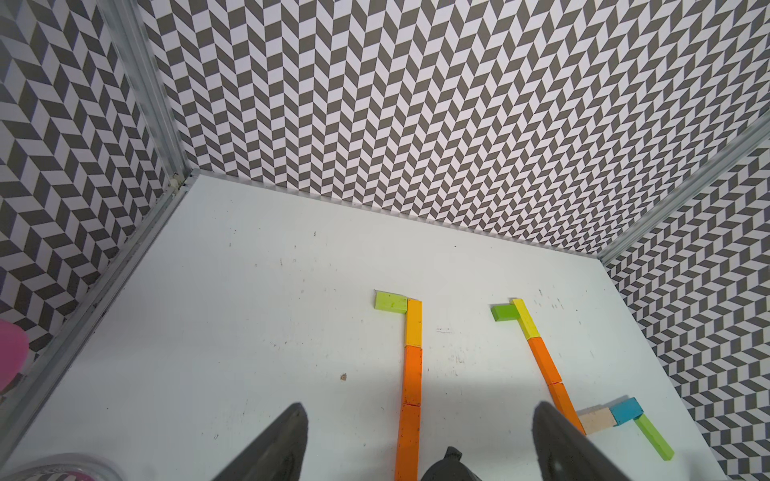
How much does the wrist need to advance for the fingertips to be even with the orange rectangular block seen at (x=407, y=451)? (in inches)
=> About 6.2 in along the axis.
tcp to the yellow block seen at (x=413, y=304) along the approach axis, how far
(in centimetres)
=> Looks like 36.1 cm.
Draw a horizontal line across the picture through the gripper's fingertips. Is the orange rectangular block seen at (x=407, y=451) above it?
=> No.
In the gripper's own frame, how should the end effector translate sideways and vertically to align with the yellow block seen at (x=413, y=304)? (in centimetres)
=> Move 1.6 cm right and 22.7 cm down.
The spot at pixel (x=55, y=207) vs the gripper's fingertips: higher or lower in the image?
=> In the image, the spot at pixel (x=55, y=207) appears higher than the gripper's fingertips.
